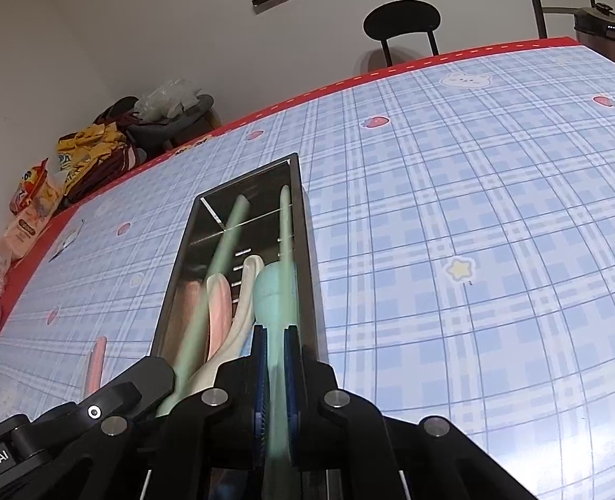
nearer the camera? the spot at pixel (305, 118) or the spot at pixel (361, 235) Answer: the spot at pixel (361, 235)
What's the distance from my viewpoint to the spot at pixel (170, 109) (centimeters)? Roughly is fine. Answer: 96 centimeters
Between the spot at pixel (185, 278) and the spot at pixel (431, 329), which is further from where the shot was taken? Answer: the spot at pixel (185, 278)
